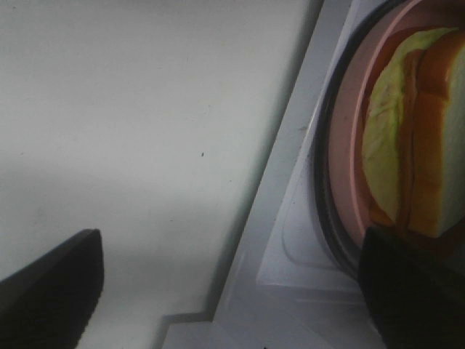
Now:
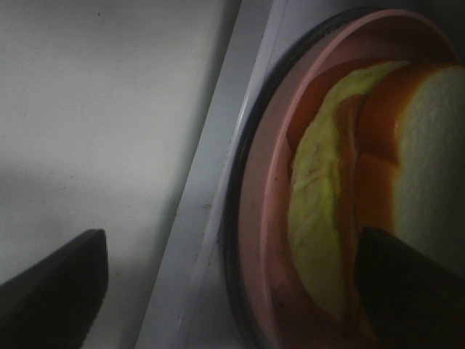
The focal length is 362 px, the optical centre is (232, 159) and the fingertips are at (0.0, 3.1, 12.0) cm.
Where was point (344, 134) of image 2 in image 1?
[408, 77]
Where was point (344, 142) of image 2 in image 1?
[408, 83]
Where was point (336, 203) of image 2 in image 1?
[398, 130]
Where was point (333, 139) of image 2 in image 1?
[399, 81]
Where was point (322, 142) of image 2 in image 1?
[392, 82]
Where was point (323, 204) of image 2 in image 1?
[389, 130]
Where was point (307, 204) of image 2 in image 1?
[377, 128]
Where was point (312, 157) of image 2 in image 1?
[384, 93]
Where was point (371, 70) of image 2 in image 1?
[430, 33]
